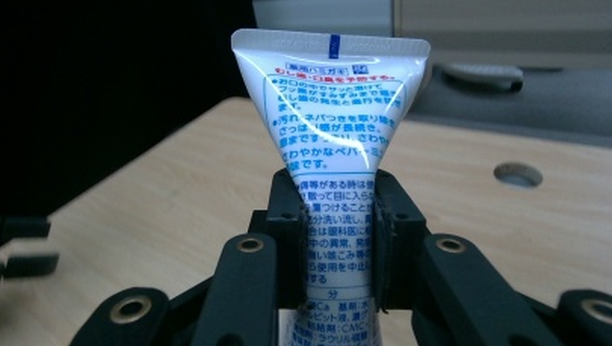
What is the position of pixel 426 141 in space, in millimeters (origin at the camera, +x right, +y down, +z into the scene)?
(170, -45, 464)

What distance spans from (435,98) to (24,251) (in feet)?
5.74

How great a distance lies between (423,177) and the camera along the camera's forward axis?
1.331 feet

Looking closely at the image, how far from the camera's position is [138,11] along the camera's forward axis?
4.100 feet

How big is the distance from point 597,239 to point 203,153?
1.669 ft

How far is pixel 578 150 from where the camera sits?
1.304ft

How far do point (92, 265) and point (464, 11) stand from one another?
1.31m

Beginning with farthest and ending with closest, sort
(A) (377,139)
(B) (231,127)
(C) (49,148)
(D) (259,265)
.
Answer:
(C) (49,148) > (B) (231,127) > (A) (377,139) > (D) (259,265)

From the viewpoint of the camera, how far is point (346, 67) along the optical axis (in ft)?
0.33

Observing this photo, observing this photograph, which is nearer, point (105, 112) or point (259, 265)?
point (259, 265)

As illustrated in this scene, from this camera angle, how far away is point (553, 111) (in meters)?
1.47

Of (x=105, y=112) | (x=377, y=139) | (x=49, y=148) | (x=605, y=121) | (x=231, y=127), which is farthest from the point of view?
(x=605, y=121)

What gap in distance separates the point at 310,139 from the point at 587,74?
2.20 m

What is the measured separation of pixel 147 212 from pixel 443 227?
14.61 inches

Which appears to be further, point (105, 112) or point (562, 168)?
point (105, 112)

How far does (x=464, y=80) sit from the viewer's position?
1.82 m

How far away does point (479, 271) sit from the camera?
0.208 ft

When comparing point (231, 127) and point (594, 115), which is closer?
point (231, 127)

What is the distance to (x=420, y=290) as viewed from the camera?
0.07 m

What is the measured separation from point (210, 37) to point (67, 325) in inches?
58.03

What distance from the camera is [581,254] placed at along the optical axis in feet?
0.95

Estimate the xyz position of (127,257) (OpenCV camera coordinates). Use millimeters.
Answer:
(-208, 99, 380)

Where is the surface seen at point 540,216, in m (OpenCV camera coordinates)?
(0.235, 0.044, 0.330)
